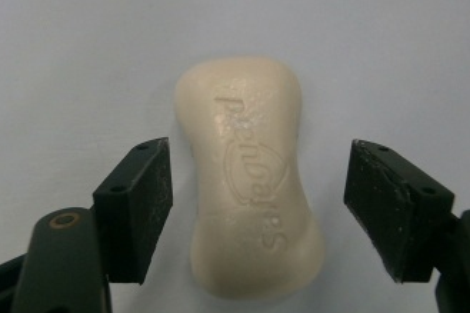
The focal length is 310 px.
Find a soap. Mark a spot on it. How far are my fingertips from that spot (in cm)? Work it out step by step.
Where the fingertips would meet: at (253, 155), depth: about 10.8 cm
Soap: at (257, 242), depth: about 10.7 cm
Ahead = object depth - fingertip depth = 10.7 - 10.8 = -0.1 cm
Right of the fingertips: about 0.1 cm
Down from the fingertips: about 3.0 cm
Total distance = sqrt(ahead^2 + right^2 + down^2) = sqrt((-0.1)^2 + 0.1^2 + 3.0^2) = 3.0 cm
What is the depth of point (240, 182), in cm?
10.9
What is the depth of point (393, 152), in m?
0.10
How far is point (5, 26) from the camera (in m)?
0.14
